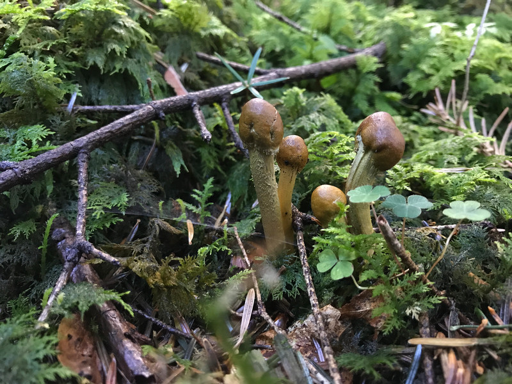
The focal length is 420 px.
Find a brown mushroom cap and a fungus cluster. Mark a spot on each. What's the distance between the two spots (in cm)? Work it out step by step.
Brown mushroom cap: pixel (382, 139), depth ~ 14.3 cm
Fungus cluster: pixel (294, 160), depth ~ 15.6 cm
Gap across the image ~ 2.9 cm
Depth gap = 15.6 - 14.3 = 1.3 cm
Straight-line distance = sqrt(gap across the image**2 + depth gap**2) = sqrt(2.9**2 + 1.3**2) = 3.2 cm
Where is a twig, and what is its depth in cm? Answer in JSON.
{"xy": [68, 236], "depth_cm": 16.1}
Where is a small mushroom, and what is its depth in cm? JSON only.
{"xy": [262, 164], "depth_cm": 15.7}
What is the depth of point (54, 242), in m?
0.163
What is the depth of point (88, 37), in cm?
19.7
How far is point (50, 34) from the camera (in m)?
0.191
